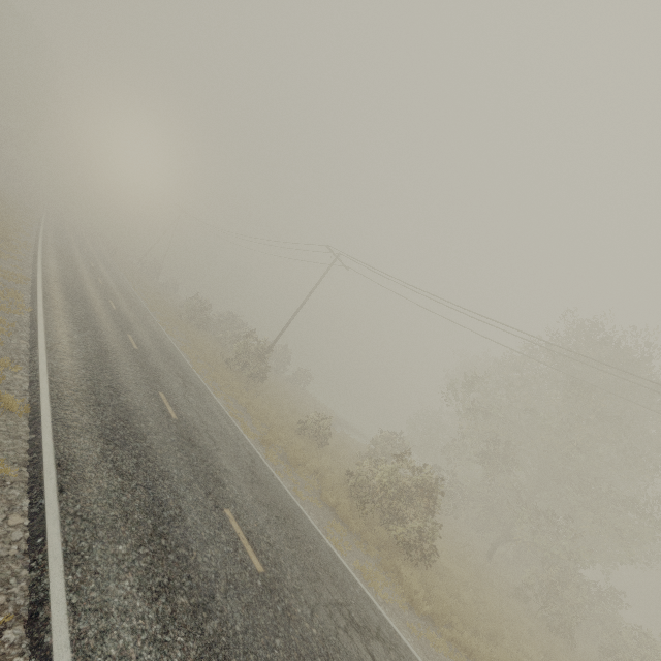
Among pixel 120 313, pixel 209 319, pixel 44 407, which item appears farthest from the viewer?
pixel 209 319

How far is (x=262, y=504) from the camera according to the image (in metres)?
9.37

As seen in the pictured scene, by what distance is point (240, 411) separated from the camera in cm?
1664

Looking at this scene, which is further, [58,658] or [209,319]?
[209,319]

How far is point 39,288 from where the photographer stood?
575 inches

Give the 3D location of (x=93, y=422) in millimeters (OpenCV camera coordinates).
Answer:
(-5738, 2237, 8000)

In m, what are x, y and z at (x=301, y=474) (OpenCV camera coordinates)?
(-1.25, 6.12, 14.04)

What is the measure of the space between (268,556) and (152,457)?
3.63 meters

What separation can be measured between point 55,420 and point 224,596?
5223mm

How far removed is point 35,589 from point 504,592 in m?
19.5

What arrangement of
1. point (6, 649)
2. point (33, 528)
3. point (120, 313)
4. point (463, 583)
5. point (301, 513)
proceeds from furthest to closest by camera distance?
point (120, 313) > point (463, 583) > point (301, 513) > point (33, 528) > point (6, 649)

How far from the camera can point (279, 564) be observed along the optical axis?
7.39 meters

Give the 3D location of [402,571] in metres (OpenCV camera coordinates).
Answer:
(2.40, 8.05, 11.03)

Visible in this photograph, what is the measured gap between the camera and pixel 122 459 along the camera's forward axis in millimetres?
7410

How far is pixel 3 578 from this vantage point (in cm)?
420

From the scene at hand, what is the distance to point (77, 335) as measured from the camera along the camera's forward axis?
1232 centimetres

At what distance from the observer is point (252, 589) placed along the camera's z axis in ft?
20.5

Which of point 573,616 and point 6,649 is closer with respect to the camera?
point 6,649

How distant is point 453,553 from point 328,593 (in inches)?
502

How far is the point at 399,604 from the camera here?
9.53m

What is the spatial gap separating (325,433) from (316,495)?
656 cm
